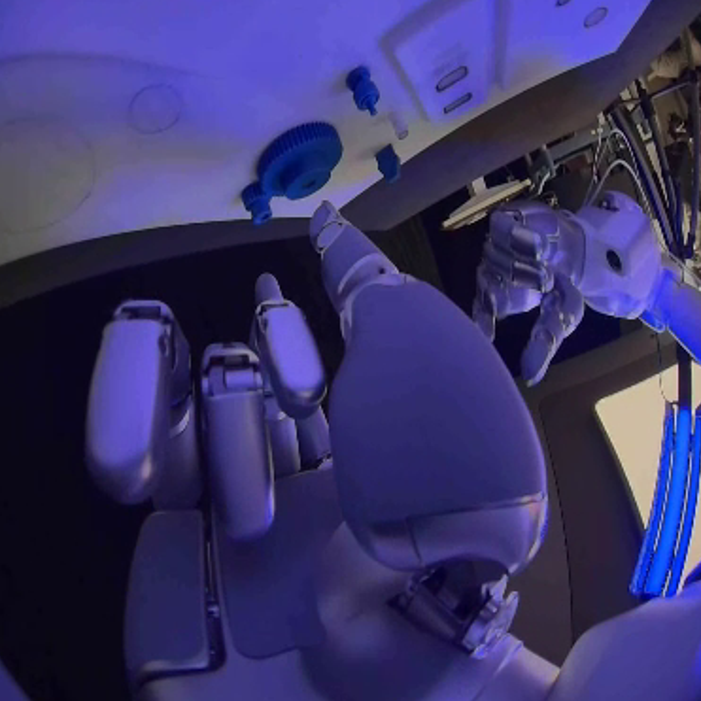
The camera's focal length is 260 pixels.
range the surface at (507, 89) to the surface at (155, 248) (cm): 32.4
the surface at (507, 89) camera distance (cm): 15.1
depth of the surface at (288, 201) (cm): 21.6
distance between the surface at (288, 201) and the surface at (547, 422) (cm): 283.0
the surface at (547, 422) vs the surface at (492, 59) nearer: surface at (492, 59)
the surface at (155, 248) distance from lens (cm): 16.7
the surface at (418, 76) vs the surface at (473, 121) farther: surface at (473, 121)
